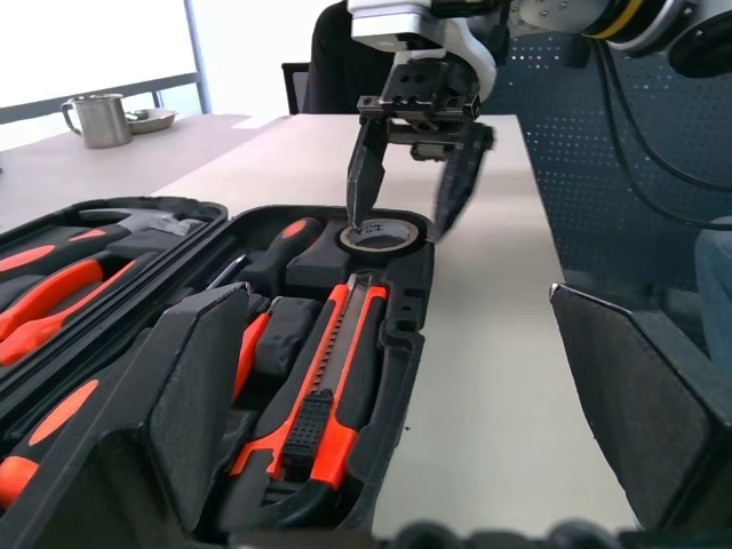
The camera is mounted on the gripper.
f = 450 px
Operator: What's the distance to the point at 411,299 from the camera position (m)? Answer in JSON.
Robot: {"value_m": 0.215}
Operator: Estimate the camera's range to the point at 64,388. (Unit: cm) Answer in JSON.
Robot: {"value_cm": 17.2}
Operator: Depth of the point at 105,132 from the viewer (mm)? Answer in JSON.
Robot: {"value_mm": 651}
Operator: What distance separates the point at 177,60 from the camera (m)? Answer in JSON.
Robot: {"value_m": 1.293}
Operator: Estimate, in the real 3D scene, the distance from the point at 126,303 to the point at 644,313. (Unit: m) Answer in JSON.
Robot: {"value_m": 0.213}
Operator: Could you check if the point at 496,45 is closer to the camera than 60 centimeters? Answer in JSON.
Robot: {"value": true}
